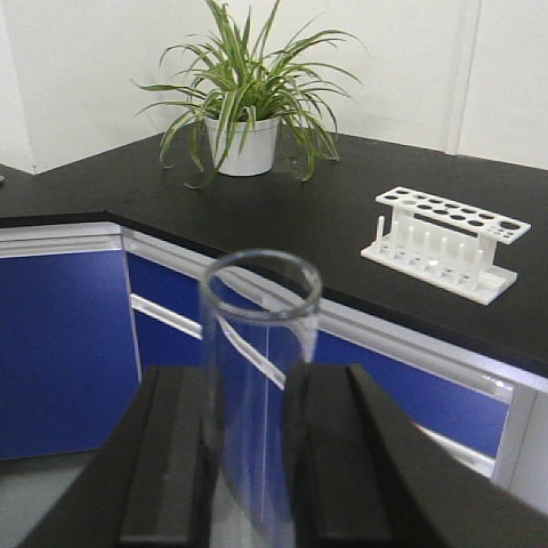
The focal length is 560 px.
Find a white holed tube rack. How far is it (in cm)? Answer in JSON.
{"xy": [421, 248], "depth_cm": 90.0}
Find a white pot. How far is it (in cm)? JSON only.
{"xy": [254, 160], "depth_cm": 125.8}
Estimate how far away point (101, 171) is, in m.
1.313
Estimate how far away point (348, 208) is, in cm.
110.9
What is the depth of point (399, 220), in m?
0.908
